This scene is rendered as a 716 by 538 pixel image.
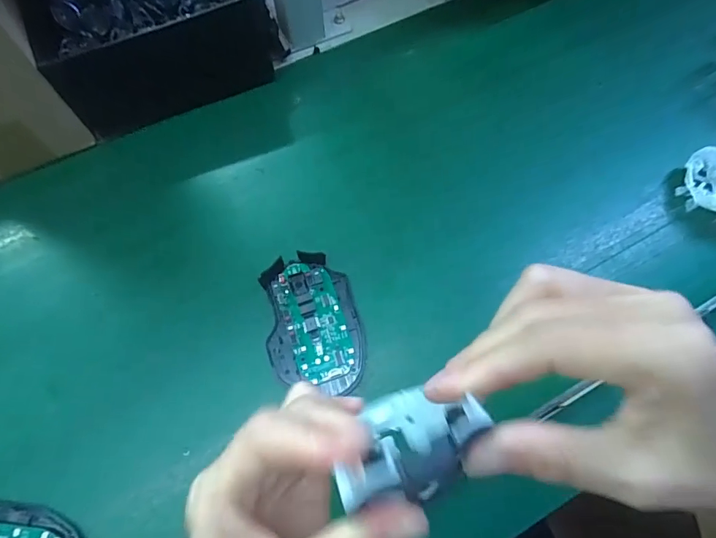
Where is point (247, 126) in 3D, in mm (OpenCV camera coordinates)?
(-116, -150, 451)

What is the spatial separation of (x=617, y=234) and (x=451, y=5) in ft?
1.008

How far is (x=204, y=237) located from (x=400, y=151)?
229mm

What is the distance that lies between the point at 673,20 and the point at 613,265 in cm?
30.7

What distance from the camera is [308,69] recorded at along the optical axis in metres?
0.448

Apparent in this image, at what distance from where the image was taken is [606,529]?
0.546 metres

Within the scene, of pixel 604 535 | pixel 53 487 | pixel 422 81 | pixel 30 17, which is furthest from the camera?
pixel 604 535

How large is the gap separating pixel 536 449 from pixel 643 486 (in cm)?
3.6

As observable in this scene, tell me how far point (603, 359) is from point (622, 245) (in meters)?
0.283

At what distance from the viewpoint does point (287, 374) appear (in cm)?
33.0

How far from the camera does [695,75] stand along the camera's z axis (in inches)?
17.18

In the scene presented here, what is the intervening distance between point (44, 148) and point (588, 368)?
450 millimetres

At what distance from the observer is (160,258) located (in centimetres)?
43.2

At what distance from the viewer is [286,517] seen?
17.4 cm

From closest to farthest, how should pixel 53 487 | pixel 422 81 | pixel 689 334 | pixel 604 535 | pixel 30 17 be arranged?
pixel 689 334, pixel 53 487, pixel 30 17, pixel 422 81, pixel 604 535

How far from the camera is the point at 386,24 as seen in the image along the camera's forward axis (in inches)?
18.16

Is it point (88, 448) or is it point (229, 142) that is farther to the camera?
point (229, 142)

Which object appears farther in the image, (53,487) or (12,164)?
(12,164)

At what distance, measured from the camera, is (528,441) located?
0.138 meters

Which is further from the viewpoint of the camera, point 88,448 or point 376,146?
point 376,146

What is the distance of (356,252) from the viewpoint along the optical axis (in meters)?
0.472

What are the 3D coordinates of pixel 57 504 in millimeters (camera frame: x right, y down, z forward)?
(-228, 178, 325)

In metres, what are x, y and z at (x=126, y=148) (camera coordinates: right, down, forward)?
(-0.227, -0.118, 0.420)
